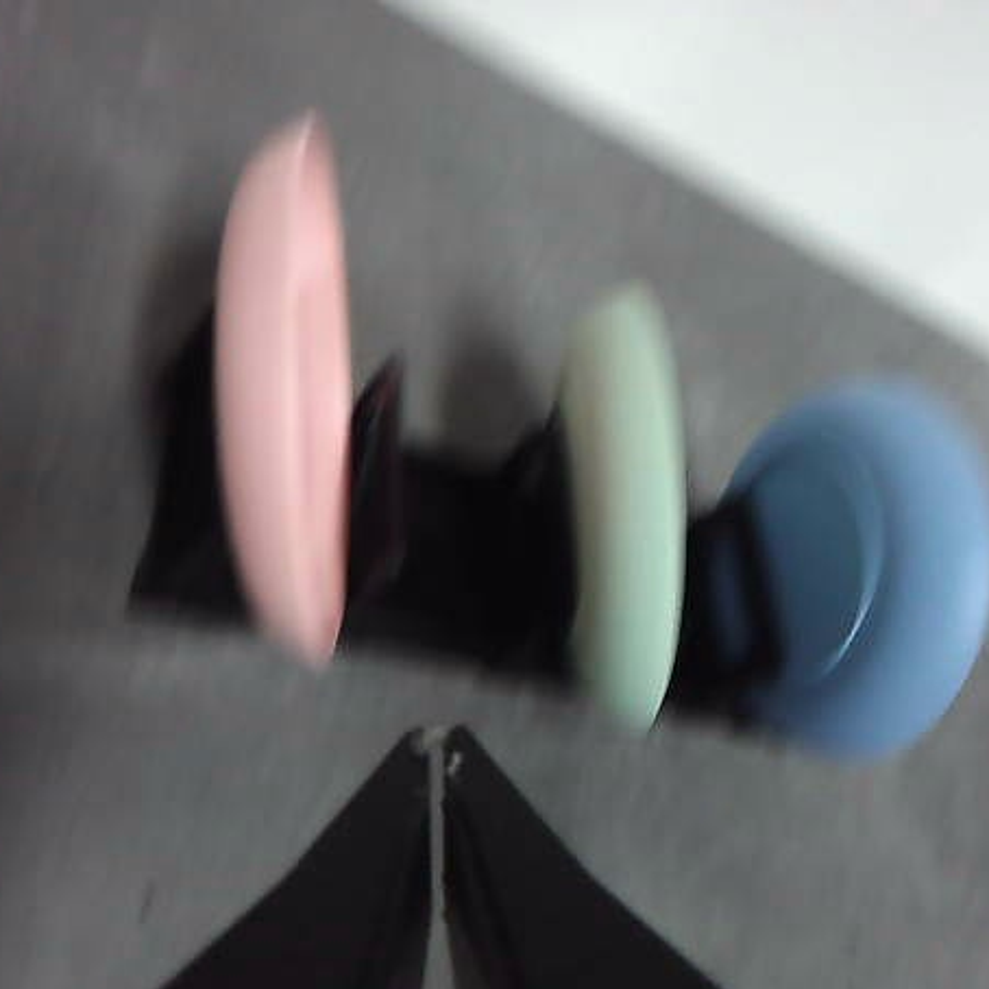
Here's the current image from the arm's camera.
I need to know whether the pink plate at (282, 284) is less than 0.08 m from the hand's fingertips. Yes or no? no
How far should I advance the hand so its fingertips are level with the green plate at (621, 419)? roughly 25.6 cm
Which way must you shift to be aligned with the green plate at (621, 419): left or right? right
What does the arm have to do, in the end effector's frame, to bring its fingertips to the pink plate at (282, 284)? 4.6 cm left, 3.6 cm up, 18.5 cm forward
